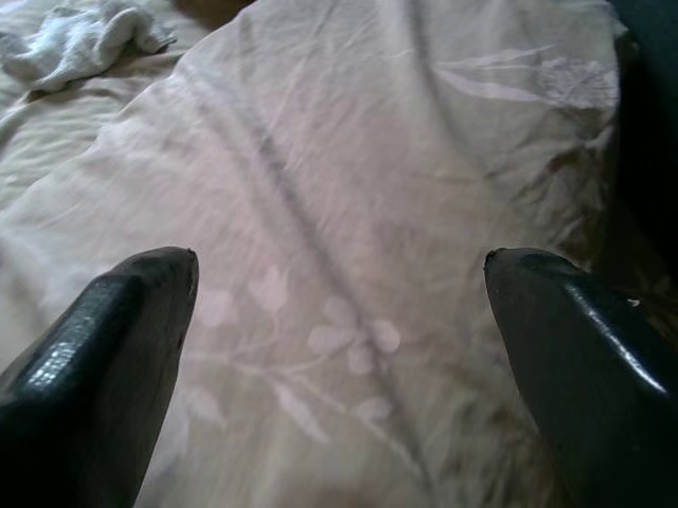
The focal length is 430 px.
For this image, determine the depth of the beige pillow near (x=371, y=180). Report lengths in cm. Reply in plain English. The camera sees the beige pillow near (x=371, y=180) at a depth of 24.9 cm.
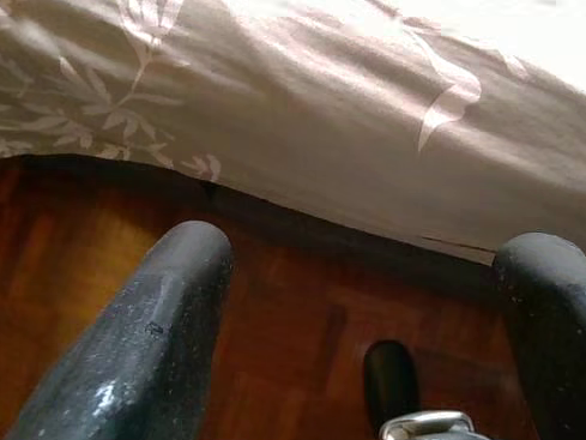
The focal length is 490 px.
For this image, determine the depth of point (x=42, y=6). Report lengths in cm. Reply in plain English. The camera sees point (x=42, y=6) at a depth of 31.0 cm.
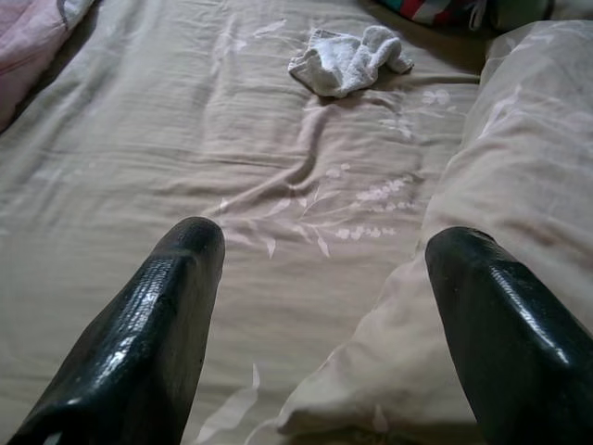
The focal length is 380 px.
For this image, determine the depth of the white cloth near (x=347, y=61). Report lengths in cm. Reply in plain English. The camera sees the white cloth near (x=347, y=61) at a depth of 56.3 cm.
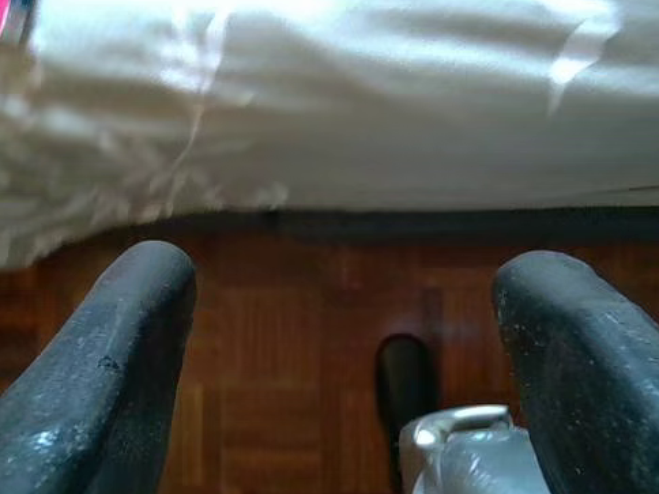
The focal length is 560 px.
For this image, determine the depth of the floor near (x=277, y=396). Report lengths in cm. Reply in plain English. The camera sees the floor near (x=277, y=396) at a depth of 68.5 cm.
